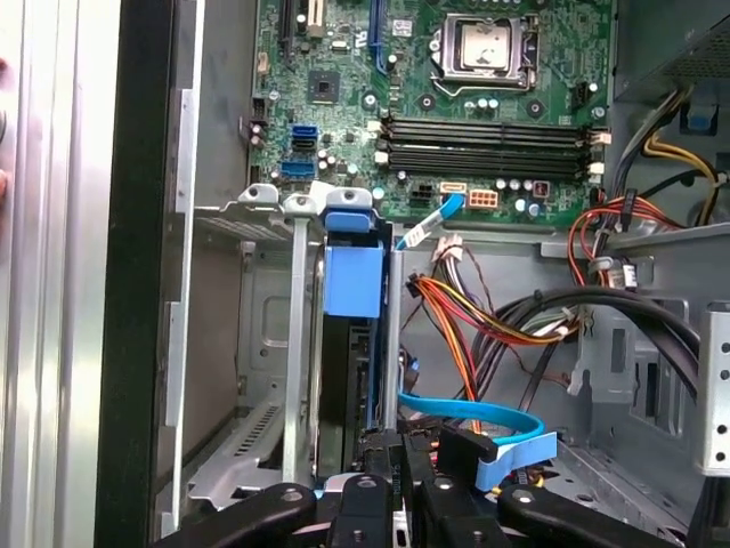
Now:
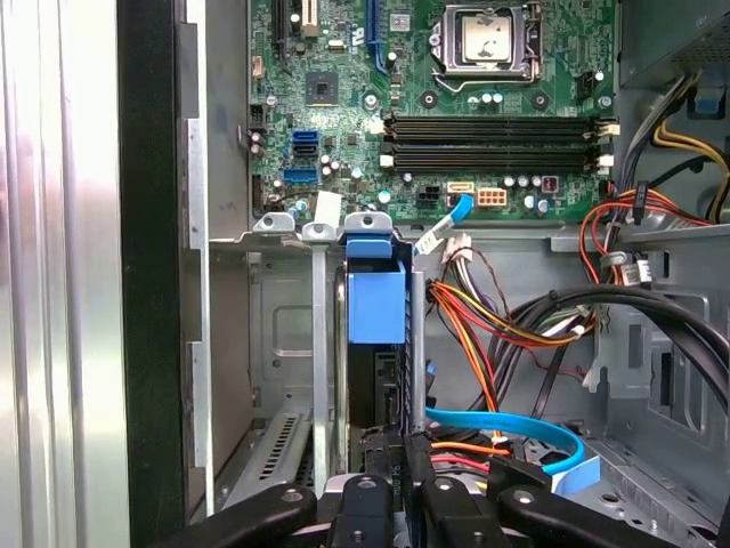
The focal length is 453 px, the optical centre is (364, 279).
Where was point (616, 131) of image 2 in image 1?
[607, 140]
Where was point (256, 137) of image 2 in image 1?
[256, 129]
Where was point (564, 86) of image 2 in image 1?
[558, 95]
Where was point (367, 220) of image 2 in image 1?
[348, 196]
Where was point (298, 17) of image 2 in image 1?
[304, 18]
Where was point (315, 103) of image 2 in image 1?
[316, 100]
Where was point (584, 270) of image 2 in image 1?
[572, 275]
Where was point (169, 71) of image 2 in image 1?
[166, 42]
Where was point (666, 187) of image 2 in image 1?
[657, 200]
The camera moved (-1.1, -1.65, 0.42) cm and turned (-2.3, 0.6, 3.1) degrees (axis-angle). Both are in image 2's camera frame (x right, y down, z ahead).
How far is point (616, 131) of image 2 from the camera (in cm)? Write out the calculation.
Match in image 1: (607, 140)
Lens distortion: small
With the camera's turn undone = (607, 140) rotated by (2.3, -0.6, -3.1) degrees = (596, 108)
Shift in y = 108 - 131 = -23 px
Pixels from centre = 108 - 279 = -171 px
Depth = (focal length · move down - pixels from centre · move ahead) / shift = (453 · (-1.65) - (-171) · 0.42) / (-23) = (-747.45 - (-71.82)) / (-23) = -675.63 / (-23) = 29.4 cm
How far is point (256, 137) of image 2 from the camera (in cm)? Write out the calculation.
Match in image 1: (256, 129)
Lens distortion: small
With the camera's turn undone = (256, 129) rotated by (2.3, -0.6, -3.1) degrees = (241, 114)
Shift in y = 114 - 137 = -23 px
Pixels from centre = 114 - 279 = -165 px
Depth = (focal length · move down - pixels from centre · move ahead) / shift = (453 · (-1.65) - (-165) · 0.42) / (-23) = (-747.45 - (-69.3)) / (-23) = -678.15 / (-23) = 29.5 cm
